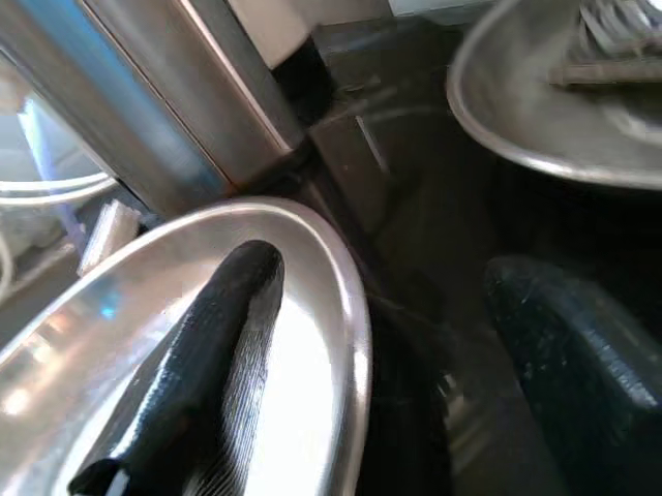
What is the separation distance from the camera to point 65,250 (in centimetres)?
35.7

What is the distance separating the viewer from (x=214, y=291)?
0.073 m

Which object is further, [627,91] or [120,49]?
[120,49]

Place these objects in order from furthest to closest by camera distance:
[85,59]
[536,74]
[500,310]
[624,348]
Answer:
1. [85,59]
2. [536,74]
3. [500,310]
4. [624,348]

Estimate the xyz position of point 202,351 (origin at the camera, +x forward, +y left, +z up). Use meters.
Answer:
(0.061, 0.020, -0.016)

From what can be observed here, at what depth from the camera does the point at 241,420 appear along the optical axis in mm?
68

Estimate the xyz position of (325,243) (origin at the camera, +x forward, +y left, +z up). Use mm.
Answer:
(138, 3, 0)

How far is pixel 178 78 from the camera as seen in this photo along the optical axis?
0.218 meters

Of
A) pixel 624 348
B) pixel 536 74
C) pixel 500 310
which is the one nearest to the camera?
pixel 624 348

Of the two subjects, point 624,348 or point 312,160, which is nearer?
point 624,348

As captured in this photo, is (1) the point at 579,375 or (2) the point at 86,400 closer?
(1) the point at 579,375

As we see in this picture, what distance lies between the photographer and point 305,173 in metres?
0.241

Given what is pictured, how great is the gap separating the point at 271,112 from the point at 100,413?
0.177 metres

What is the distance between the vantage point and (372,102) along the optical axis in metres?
0.259

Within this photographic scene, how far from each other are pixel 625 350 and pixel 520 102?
129 millimetres

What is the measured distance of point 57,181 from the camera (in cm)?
37.5

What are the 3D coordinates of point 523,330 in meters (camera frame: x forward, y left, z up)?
(0.080, -0.036, -0.017)

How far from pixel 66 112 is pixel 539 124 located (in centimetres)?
22.4

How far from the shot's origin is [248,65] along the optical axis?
0.747 ft

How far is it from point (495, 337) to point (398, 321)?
0.031 metres

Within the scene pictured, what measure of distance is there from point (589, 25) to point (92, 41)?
22.5 centimetres

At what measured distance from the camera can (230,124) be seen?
237 millimetres

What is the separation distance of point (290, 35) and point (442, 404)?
253mm
